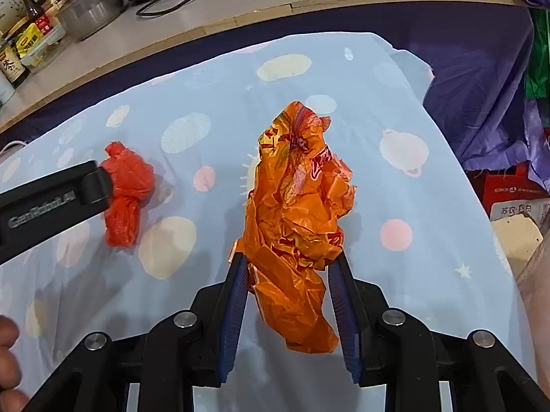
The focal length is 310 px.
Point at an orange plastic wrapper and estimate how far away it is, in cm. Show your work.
Position in the image: (296, 203)
Edges: (245, 220), (342, 231)
Size in pixels = sqrt((342 - 245)^2 + (231 - 220)^2) = 98 px
Actual size ≈ 3.7 cm
Depth = focal length * actual size / size in pixels = 310 * 3.7 / 98 = 11.7 cm
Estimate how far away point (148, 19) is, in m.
0.456
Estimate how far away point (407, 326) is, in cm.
7.1
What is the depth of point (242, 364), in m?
0.138
